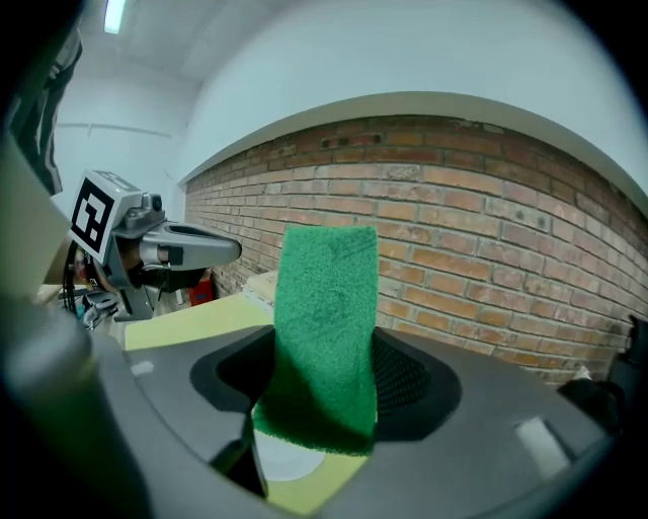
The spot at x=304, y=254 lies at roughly 9.8 centimetres from the camera.
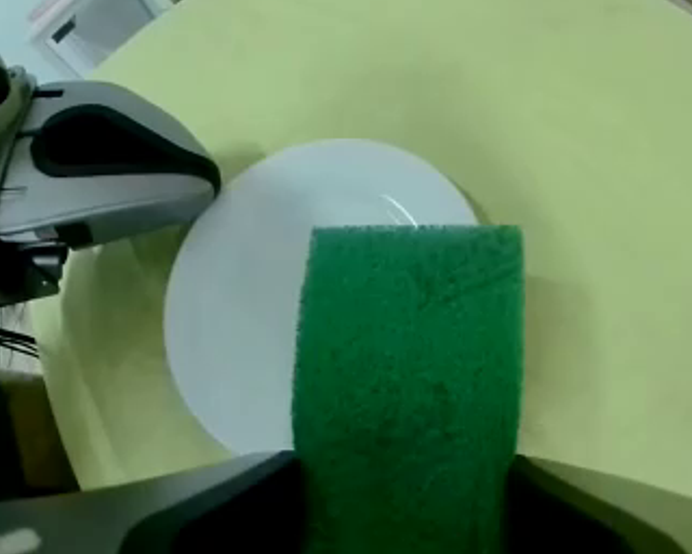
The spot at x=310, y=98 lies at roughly 20.2 centimetres from the camera.
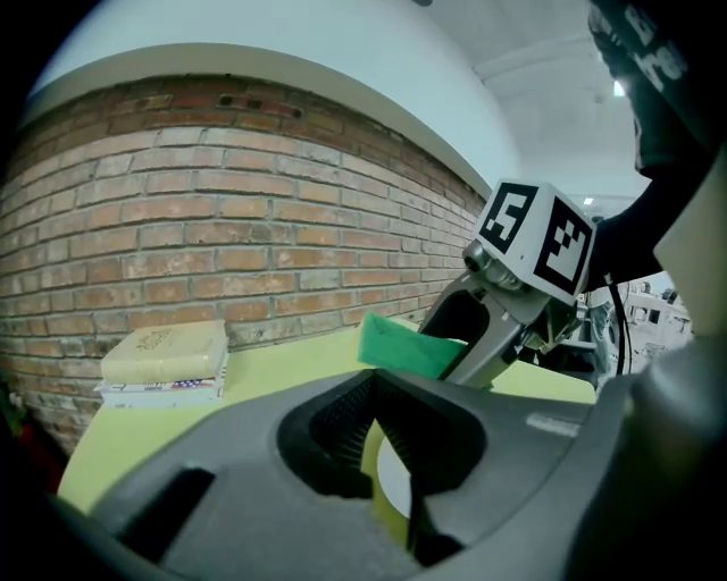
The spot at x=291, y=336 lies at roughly 41.3 centimetres from the camera.
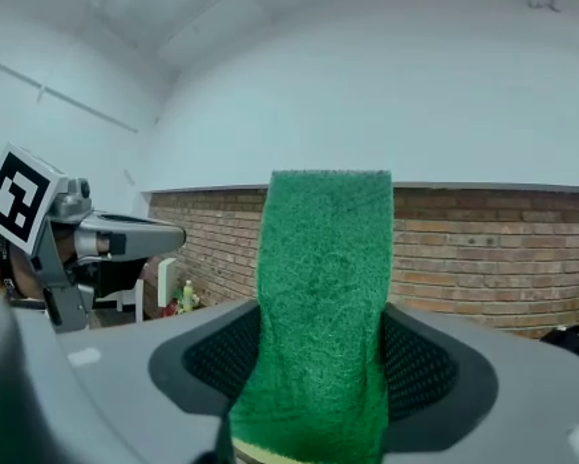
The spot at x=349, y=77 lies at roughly 85.6 centimetres from the camera.
